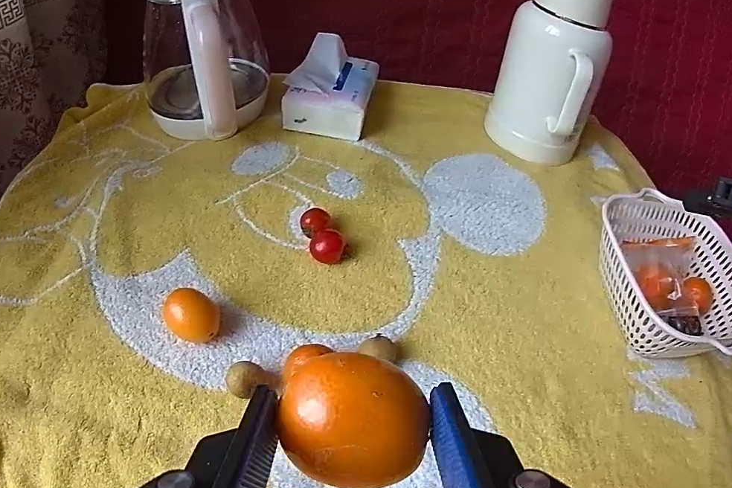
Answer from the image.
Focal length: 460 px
If a robot used the pale handle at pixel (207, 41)'s position as its estimate of where the large orange at pixel (351, 411) is, which way would that estimate be off in the image, right or left? -> left
If the large orange at pixel (351, 411) rolls and bumps the pale handle, does the pale handle get pushed left or right as the camera sees it? -> left
To get the large orange at pixel (351, 411) sharp after focusing on the pale handle, would the focus have to move farther out? -> no
If y grows downward from the top of the photo, does the large orange at pixel (351, 411) have a smaller y than the pale handle? -> no
To bring the camera into contact with one of the large orange at pixel (351, 411) or the pale handle, which needs less travel? -> the large orange
